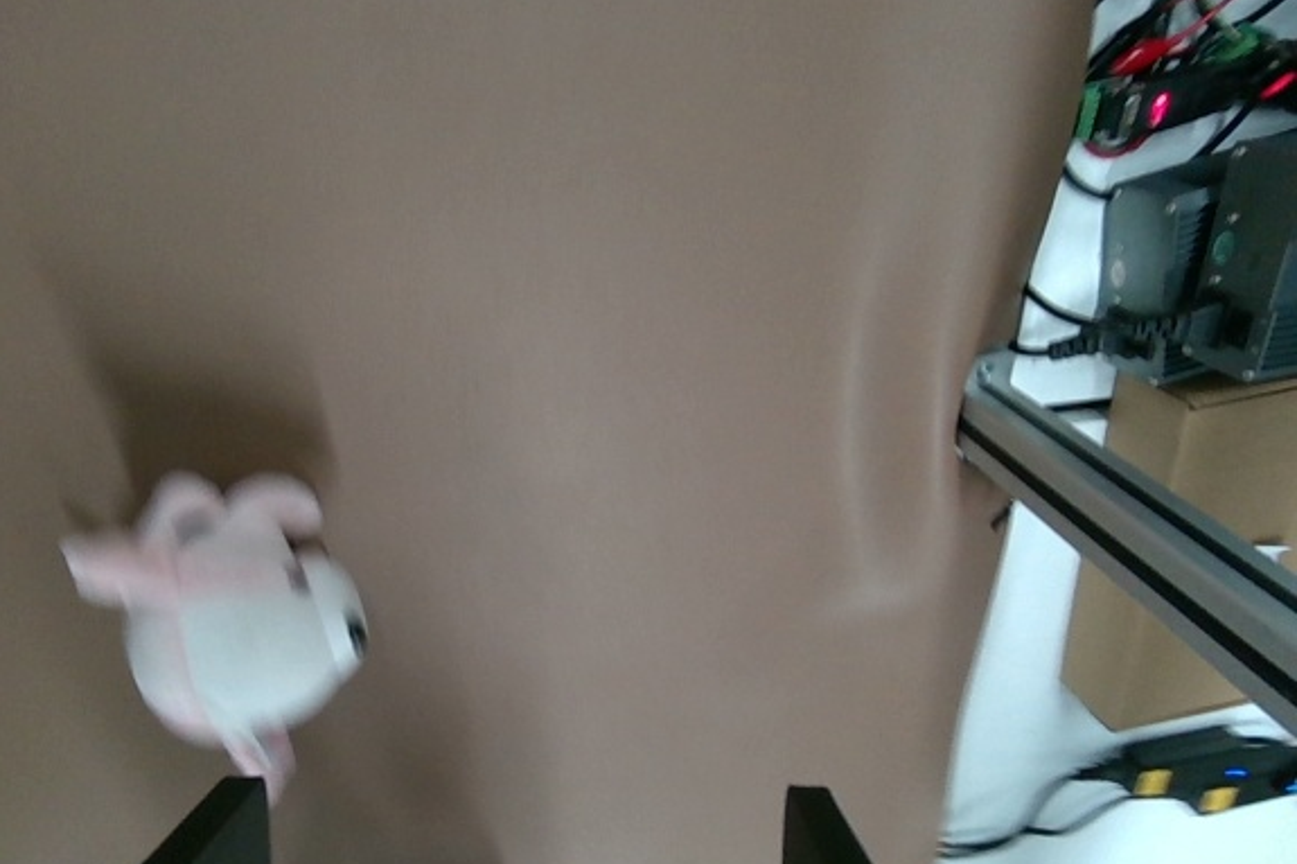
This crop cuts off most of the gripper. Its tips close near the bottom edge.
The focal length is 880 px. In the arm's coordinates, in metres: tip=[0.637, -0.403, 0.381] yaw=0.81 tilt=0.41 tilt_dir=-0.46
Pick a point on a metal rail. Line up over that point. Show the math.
Metal rail: at (1117, 522)
Going straight down, the gripper lands at: (475, 329)
Gap right in the picture ≈ 0.290 m
Gap up in the picture ≈ -0.068 m
Picture right, in the arm's axes = (cos(yaw), sin(yaw)) = (cos(0.81), sin(0.81)) = (0.689, 0.724)
Picture up, in the arm's axes = (-sin(yaw), cos(yaw)) = (-0.724, 0.689)
Move = gap right × picture right + gap up × picture up = 0.290 × (0.689, 0.724) + (-0.068) × (-0.724, 0.689) = (0.249, 0.163) m
New position = tip + move = (0.637, -0.403) + (0.249, 0.163) = (0.886, -0.240) m
Distance to move = √(0.249² + 0.163²) = 0.298 m
Lined up before moving (within 0.02 m)? 0.298 ≥ 0.02, so no
